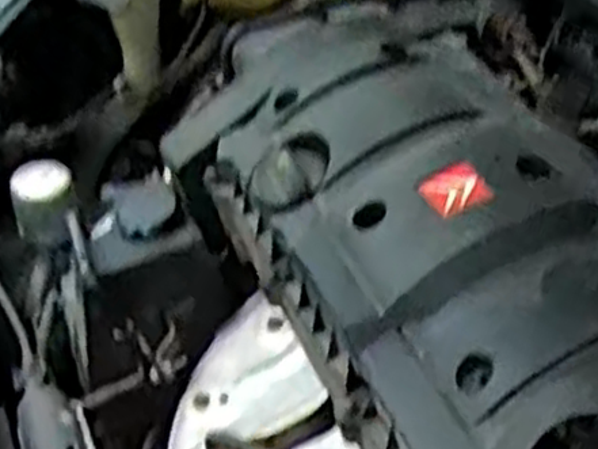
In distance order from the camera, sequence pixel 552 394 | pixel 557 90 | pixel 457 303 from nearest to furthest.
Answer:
pixel 552 394, pixel 457 303, pixel 557 90

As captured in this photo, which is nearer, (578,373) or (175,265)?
(578,373)

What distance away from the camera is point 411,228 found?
57.6 centimetres

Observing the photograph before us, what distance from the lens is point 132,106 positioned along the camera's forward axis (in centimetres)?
103.5

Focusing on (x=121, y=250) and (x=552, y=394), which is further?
(x=121, y=250)

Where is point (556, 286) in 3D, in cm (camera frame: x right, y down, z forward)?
(14.2, 3.5, 52.3)

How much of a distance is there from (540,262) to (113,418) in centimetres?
44.7

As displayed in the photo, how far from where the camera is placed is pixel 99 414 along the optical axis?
827mm

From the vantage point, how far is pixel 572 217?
558 mm

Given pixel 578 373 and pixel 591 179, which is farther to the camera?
pixel 591 179

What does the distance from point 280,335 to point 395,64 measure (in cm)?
22.8

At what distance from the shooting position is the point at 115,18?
3.144ft

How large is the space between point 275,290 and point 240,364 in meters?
0.11

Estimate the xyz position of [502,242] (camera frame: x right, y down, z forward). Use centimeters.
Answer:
(11.8, 1.0, 55.3)

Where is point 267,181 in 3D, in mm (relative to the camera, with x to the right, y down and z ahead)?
(-22, -31, 680)

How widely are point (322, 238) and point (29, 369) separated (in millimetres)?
237

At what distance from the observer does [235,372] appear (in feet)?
2.44

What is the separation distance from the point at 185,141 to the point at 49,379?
0.654ft

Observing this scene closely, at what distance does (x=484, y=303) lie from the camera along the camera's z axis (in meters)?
0.54

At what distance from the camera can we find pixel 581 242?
21.42 inches

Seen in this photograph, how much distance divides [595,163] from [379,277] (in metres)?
0.16

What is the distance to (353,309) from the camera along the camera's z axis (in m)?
0.57

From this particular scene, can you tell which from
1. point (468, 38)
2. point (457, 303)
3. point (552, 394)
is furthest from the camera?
point (468, 38)
